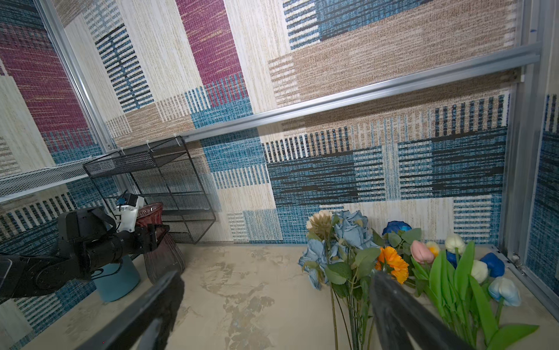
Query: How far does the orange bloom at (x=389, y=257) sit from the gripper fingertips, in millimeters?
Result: 398 mm
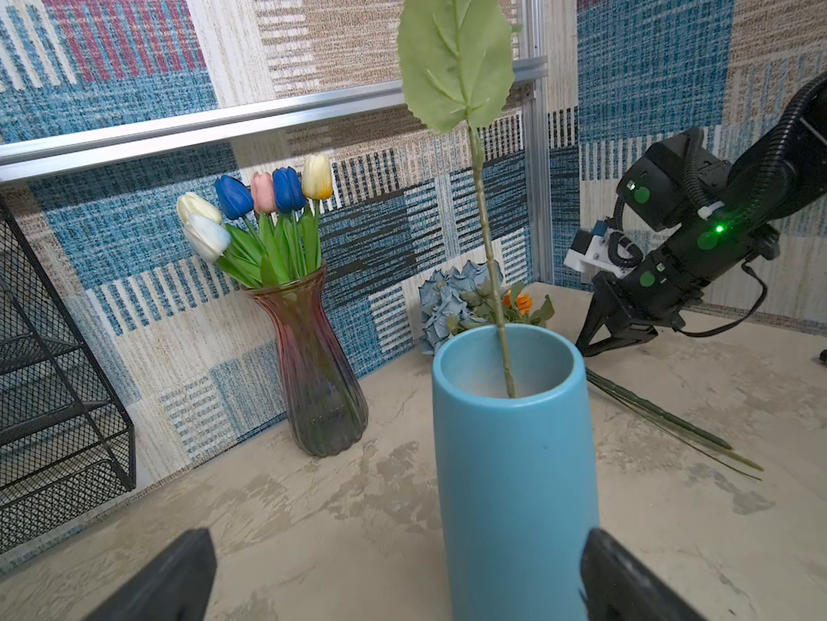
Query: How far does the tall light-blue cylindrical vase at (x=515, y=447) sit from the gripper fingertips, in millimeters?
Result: 84 mm
